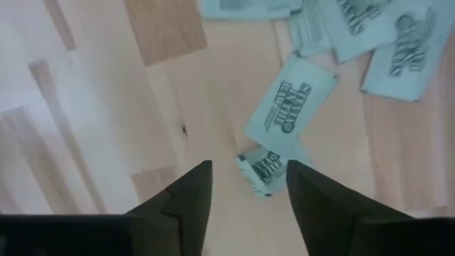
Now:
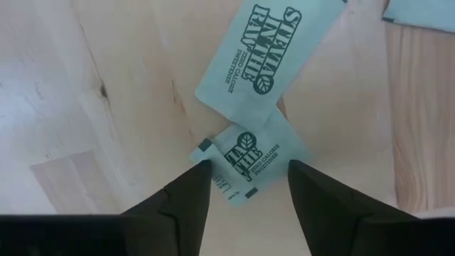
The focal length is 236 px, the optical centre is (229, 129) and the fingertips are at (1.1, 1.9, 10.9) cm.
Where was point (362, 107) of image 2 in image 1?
[349, 143]
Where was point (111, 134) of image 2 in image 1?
[186, 156]
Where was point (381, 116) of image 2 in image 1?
[361, 149]
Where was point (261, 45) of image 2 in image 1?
[286, 104]
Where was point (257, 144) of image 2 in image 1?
[280, 158]
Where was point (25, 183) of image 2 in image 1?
[125, 184]
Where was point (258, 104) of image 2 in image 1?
[284, 138]
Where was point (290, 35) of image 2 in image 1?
[304, 99]
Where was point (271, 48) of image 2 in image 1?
[293, 106]
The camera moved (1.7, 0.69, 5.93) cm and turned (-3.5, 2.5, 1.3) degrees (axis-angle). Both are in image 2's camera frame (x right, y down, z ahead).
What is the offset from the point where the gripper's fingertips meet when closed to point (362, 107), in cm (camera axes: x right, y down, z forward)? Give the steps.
Same point in image 1: (349, 143)
Lens distortion: small
With the camera's turn undone = (349, 143) rotated by (3.5, -2.5, -1.3) degrees = (336, 126)
Shift in x = 336 - 362 = -26 px
Pixels from centre = 336 - 229 = 107 px
Depth = (focal length * move right - pixels from centre * move ahead) / shift = (236 * 1.7 - 107 * 5.93) / (-26) = (401.2 - 634.51) / (-26) = -233.31 / (-26) = 9.0 cm
Right of the camera = (x - centre x) * depth / focal length = (362 - 229) * 9.0 / 236 = 5.1 cm
Down from the camera = (y - centre y) * depth / focal length = (107 - 129) * 9.0 / 236 = -0.8 cm
Offset = (right, down, depth) - fingertips = (5.1, -0.8, 9.0) - (1.1, 1.9, 10.9) = (4.0, -2.7, -1.9) cm
If I closed now, would that point be between the fingertips? no
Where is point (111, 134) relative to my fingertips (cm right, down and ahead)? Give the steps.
Same point in image 1: (186, 156)
Lens distortion: small
With the camera's turn undone = (186, 156) rotated by (3.5, -2.5, -1.3) degrees = (176, 143)
Shift in x = 176 - 111 = 65 px
Pixels from centre = 176 - 229 = -53 px
Depth = (focal length * move right - pixels from centre * move ahead) / shift = (236 * 1.7 - (-53) * 5.93) / 65 = (401.2 - (-314.29)) / 65 = 715.49 / 65 = 11.0 cm
Right of the camera = (x - centre x) * depth / focal length = (111 - 229) * 11.0 / 236 = -5.5 cm
Down from the camera = (y - centre y) * depth / focal length = (134 - 129) * 11.0 / 236 = 0.2 cm
Offset = (right, down, depth) - fingertips = (-5.5, 0.2, 11.0) - (1.1, 1.9, 10.9) = (-6.6, -1.7, 0.1) cm
If I closed now, would that point be between the fingertips? no
